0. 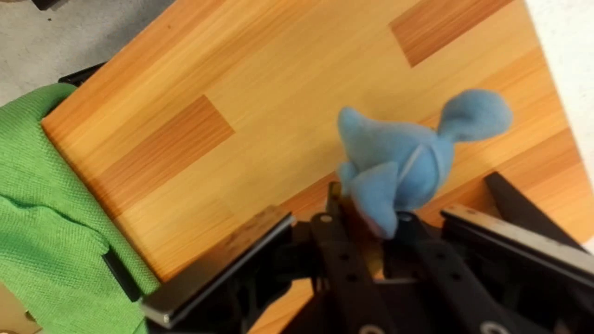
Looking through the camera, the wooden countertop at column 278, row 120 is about 20.8 centimetres away.
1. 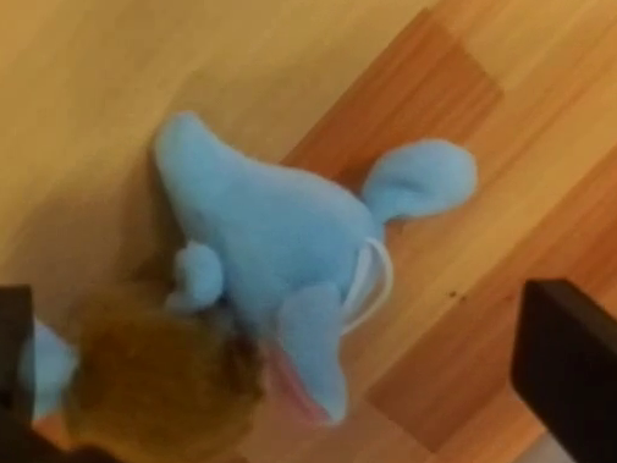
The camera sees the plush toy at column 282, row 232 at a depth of 18.0 centimetres.
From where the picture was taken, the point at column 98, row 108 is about 17.8 centimetres away.
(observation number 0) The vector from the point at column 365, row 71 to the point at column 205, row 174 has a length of 12.0 centimetres.
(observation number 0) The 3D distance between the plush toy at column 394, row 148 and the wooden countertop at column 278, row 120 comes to 9.1 centimetres.
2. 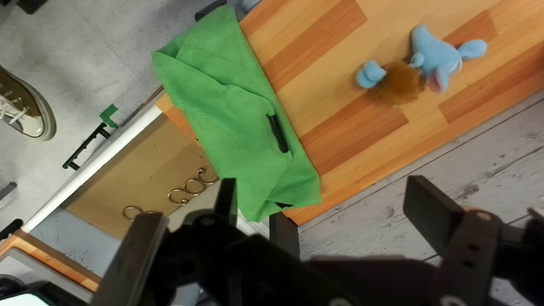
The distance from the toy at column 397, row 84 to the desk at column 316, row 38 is 8.7 centimetres.
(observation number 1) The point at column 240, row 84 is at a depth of 18.6 centimetres.
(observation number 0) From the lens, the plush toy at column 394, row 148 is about 13.6 centimetres away.
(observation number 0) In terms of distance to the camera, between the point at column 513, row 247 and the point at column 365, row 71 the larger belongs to the point at column 365, row 71.
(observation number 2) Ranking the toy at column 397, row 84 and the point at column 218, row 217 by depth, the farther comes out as the toy at column 397, row 84.
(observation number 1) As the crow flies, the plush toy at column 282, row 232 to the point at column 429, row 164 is 3.5 centimetres.
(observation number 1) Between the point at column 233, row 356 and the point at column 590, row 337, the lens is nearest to the point at column 590, row 337.
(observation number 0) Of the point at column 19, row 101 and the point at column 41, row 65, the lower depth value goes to the point at column 19, row 101.
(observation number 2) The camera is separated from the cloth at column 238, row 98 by 32.1 centimetres.
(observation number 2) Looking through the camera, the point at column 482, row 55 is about 28.6 centimetres away.
